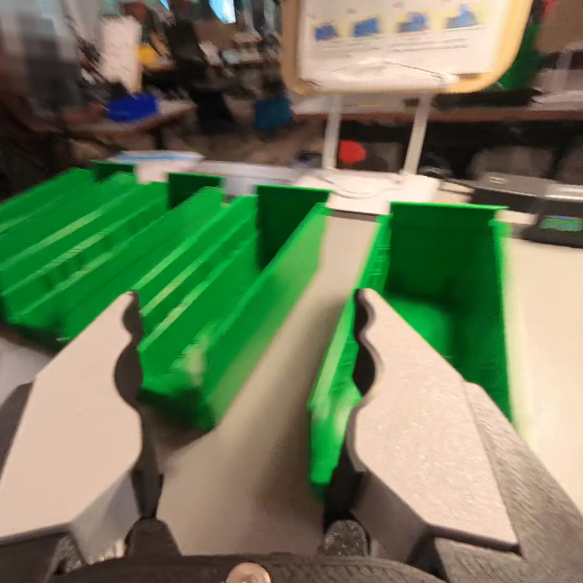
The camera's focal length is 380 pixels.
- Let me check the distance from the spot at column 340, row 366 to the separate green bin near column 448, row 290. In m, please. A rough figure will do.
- Approximately 0.24 m
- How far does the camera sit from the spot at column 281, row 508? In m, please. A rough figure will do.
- Approximately 0.26 m
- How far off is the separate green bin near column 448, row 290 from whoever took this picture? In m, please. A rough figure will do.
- Approximately 0.44 m
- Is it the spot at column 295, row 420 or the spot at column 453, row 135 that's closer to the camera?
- The spot at column 295, row 420
